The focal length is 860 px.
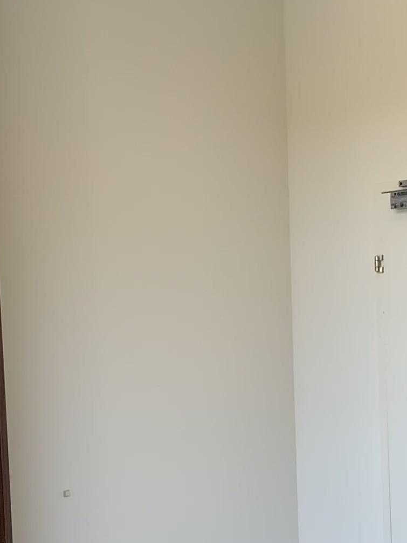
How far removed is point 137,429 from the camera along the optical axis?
304 cm

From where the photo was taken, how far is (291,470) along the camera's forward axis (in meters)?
3.52

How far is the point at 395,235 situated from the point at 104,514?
56.7 inches

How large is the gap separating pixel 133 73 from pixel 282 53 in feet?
2.53

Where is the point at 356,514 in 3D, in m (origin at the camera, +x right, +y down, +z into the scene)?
(0.59, 0.95, 3.30)

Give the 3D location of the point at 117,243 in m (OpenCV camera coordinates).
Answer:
(-0.30, -0.09, 3.01)

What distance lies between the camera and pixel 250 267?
11.4 feet

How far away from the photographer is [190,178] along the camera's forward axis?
327 centimetres

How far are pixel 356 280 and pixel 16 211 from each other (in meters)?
1.30

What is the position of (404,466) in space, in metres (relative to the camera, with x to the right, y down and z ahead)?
(0.74, 0.72, 3.12)

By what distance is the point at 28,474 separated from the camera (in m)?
2.75

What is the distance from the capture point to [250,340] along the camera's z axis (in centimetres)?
346

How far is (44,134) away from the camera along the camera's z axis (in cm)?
284

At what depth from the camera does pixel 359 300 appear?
129 inches

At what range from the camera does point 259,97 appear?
3558 millimetres
